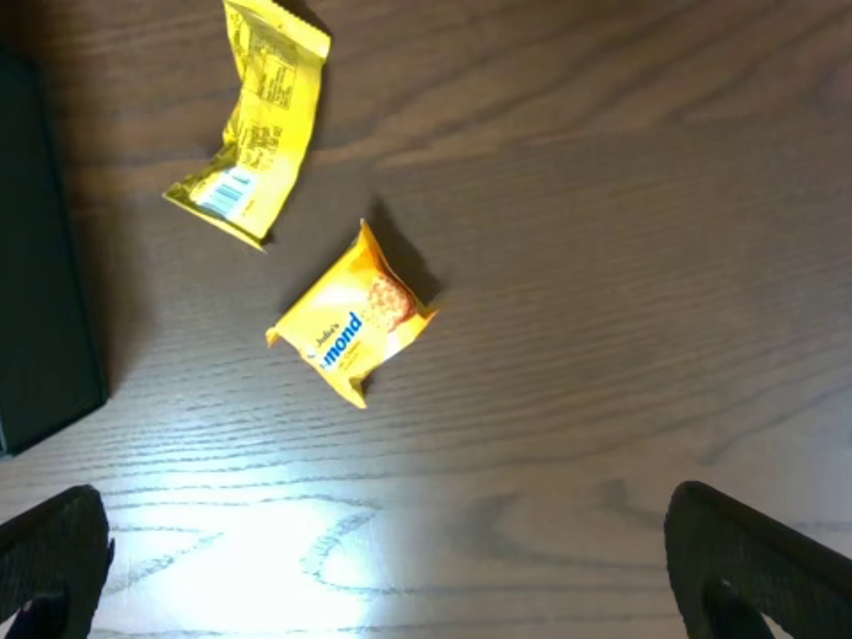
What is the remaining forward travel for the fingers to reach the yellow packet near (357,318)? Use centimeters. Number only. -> 17.8
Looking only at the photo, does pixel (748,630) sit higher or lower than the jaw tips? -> lower
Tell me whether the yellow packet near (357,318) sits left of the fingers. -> yes
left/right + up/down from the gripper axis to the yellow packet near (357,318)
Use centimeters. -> left 1.1, down 4.4
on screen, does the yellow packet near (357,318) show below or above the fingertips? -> above
